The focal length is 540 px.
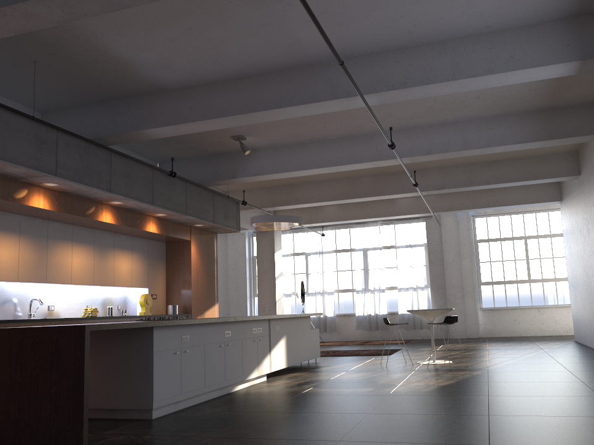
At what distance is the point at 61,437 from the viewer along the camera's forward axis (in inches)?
170

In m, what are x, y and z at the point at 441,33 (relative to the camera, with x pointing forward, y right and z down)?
(5.99, 1.60, -2.09)

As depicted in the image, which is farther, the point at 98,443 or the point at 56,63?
the point at 56,63

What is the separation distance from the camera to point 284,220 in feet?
33.2

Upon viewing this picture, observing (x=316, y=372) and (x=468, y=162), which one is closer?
(x=316, y=372)

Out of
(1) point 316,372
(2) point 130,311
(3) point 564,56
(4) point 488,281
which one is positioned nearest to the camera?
(3) point 564,56

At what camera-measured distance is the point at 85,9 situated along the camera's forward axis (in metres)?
4.46

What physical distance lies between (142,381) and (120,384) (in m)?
0.27

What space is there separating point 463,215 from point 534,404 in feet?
39.8

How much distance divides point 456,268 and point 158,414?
12.7 meters

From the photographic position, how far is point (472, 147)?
8.72 metres

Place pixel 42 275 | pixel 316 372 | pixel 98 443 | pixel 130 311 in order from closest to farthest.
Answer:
pixel 98 443, pixel 42 275, pixel 316 372, pixel 130 311

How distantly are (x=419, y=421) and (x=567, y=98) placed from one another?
5.71 metres

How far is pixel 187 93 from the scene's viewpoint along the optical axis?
7169 mm

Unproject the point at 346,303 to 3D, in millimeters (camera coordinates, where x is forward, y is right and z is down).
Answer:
(17774, 1637, 2664)

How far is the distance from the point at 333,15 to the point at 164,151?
5236mm

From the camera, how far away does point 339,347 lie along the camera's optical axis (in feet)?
47.8

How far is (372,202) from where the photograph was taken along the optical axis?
15033 mm

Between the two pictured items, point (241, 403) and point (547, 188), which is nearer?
point (241, 403)

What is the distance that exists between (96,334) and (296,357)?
4.34 metres

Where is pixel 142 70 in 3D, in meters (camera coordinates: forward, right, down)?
(6.70, -1.88, -1.84)

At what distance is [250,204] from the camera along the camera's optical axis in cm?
1309

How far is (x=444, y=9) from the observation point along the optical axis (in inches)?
217
